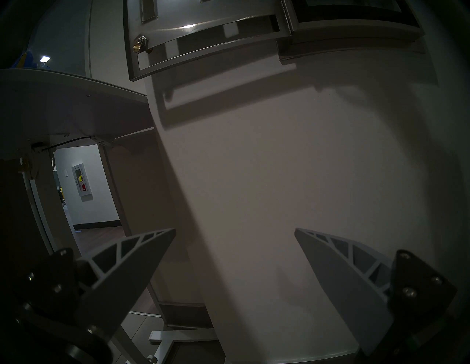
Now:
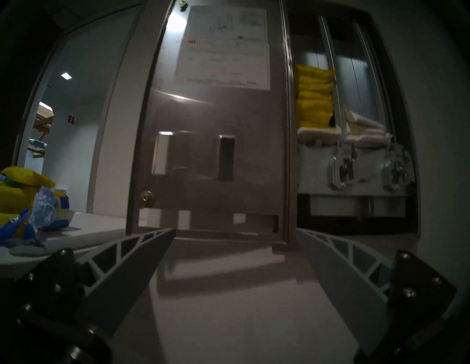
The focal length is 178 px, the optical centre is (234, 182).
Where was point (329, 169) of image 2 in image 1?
out of view
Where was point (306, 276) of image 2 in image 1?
[325, 81]
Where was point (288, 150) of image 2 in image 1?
out of view
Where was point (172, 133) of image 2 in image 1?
out of view
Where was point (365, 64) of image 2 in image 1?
out of view
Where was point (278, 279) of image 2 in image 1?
[295, 91]
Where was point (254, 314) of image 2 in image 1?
[277, 138]
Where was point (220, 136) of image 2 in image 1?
out of view
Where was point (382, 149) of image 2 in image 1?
out of view
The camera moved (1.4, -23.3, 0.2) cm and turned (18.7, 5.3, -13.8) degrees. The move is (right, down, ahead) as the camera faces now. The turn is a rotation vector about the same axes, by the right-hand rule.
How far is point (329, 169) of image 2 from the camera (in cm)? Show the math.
In image 1: out of view, so can't triangulate
Depth ≈ 34.6 cm
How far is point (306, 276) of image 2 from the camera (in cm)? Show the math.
In image 1: (325, 81)
Lens distortion: too large to triangulate
Depth ≈ 35.5 cm
